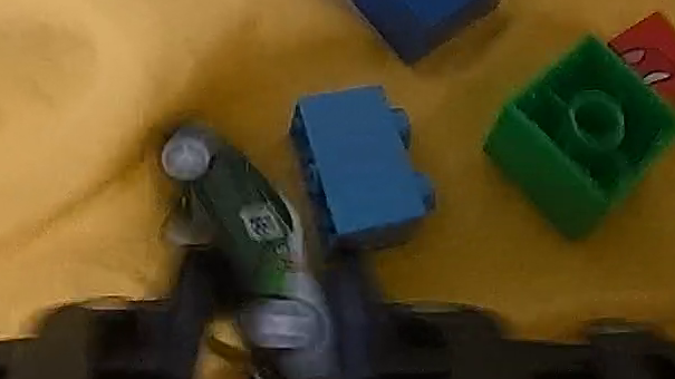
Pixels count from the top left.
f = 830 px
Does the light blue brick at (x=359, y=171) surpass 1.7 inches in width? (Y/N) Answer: N.
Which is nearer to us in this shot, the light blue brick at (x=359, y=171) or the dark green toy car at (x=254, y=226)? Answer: The dark green toy car, by the look of it.
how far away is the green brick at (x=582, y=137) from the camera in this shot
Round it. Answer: About 6 inches from the camera.
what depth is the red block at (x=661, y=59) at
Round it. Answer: About 7 inches from the camera.
